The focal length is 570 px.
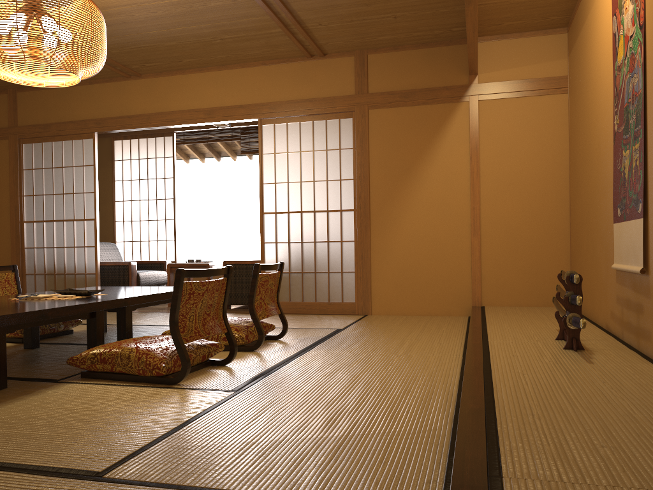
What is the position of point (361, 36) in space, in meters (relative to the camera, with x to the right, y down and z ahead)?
(0.31, -1.94, 4.98)

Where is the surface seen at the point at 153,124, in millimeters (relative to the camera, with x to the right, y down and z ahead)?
(-1811, -1376, 5914)

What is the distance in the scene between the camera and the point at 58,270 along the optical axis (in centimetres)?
953

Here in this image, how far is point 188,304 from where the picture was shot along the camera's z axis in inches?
107

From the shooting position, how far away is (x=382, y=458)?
1670 millimetres

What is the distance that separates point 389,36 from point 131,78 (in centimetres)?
280

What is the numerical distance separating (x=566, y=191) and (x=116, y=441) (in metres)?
4.27

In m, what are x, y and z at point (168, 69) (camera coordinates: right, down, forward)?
(-1.62, -1.91, 5.81)

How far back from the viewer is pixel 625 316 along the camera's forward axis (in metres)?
3.07

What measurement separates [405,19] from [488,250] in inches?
82.6

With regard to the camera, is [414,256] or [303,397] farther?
[414,256]

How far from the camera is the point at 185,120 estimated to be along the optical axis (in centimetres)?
582

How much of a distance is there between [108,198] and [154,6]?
426cm

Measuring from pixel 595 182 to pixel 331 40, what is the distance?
102 inches

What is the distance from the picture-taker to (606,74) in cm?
344

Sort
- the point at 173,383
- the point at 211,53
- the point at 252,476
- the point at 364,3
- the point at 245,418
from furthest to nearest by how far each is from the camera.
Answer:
the point at 211,53 → the point at 364,3 → the point at 173,383 → the point at 245,418 → the point at 252,476

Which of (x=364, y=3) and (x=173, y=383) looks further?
(x=364, y=3)

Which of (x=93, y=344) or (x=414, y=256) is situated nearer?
(x=93, y=344)

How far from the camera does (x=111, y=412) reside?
2205 mm

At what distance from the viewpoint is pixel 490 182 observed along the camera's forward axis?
16.6 feet

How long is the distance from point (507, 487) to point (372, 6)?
3976 mm

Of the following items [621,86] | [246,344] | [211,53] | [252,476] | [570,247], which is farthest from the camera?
[211,53]

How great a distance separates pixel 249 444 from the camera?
1.81 meters
